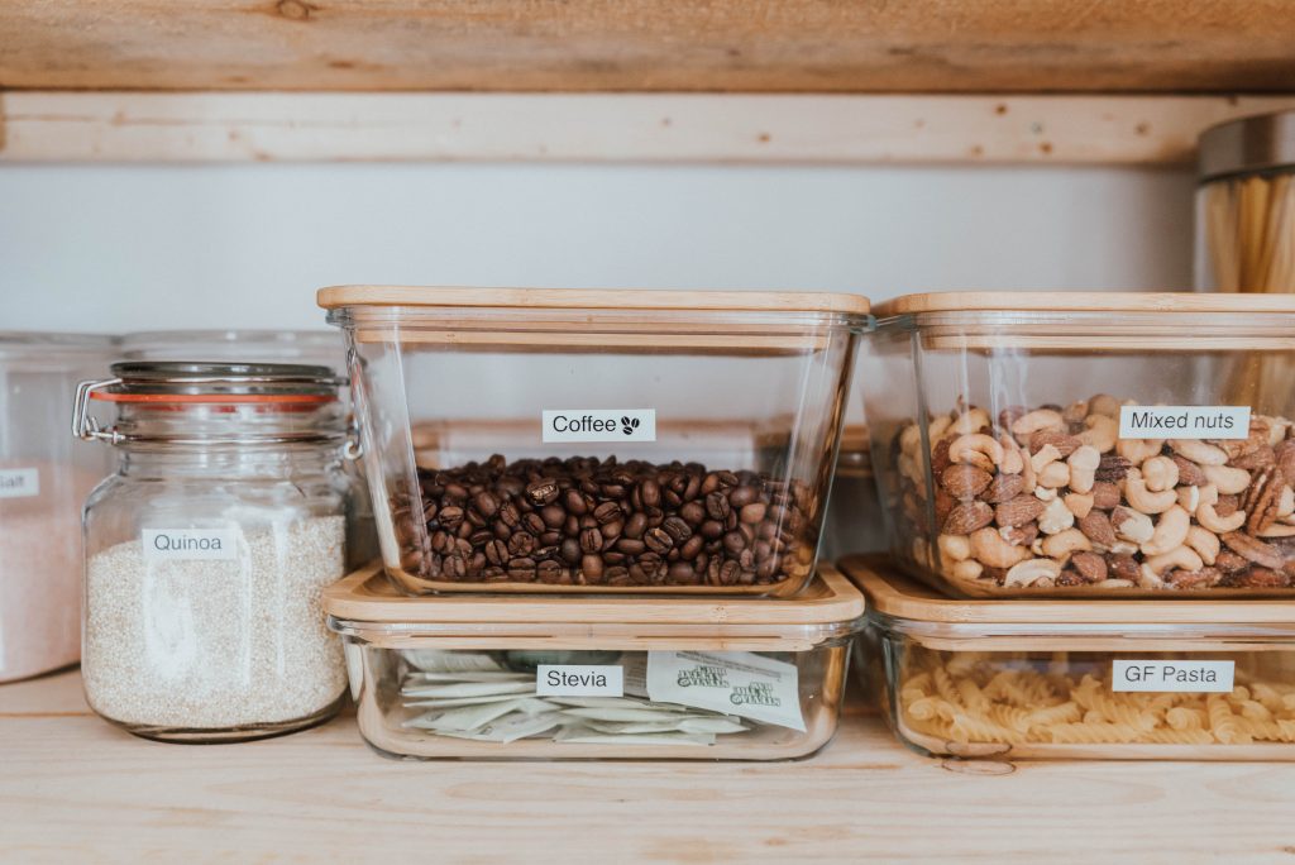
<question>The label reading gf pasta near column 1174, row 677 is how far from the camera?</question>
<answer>51.5 cm</answer>
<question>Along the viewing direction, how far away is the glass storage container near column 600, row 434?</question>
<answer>52.0 cm</answer>
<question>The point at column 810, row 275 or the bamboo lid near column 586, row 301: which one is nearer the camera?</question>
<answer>The bamboo lid near column 586, row 301</answer>
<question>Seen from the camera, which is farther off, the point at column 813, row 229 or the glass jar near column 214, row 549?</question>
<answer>The point at column 813, row 229</answer>
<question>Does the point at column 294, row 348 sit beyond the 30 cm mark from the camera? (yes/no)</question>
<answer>Yes</answer>
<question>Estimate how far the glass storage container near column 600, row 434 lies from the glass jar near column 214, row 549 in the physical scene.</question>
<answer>16.1 cm</answer>
